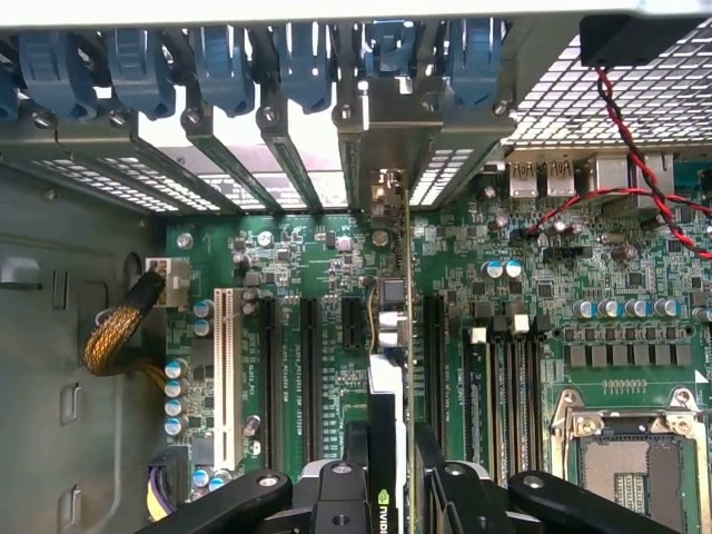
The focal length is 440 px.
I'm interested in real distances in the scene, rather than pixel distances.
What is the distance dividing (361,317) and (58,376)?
12.8cm

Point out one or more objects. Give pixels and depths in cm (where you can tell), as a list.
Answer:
- green motherboard [288,250]: 22.4 cm
- blue slot latches [223,56]: 9.9 cm
- gpu [386,385]

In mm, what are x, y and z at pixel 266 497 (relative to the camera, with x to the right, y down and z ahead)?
(-18, 45, 87)

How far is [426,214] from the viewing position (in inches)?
8.82

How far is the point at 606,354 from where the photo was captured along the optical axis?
0.706ft

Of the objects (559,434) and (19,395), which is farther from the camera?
(559,434)

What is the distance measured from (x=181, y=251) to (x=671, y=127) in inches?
8.87

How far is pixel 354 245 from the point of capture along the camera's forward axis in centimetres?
22.4

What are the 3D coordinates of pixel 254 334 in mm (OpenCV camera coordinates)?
(-51, 31, 221)

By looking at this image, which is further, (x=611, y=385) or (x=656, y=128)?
(x=611, y=385)

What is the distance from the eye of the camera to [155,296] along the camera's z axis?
6.75 inches

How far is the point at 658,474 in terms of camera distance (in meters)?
0.213

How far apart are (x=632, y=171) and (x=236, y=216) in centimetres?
18.9

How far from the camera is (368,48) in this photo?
11.0 centimetres

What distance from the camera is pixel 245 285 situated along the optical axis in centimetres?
22.3

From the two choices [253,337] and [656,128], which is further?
[253,337]

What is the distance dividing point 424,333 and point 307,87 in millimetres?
145

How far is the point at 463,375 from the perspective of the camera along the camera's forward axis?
219mm
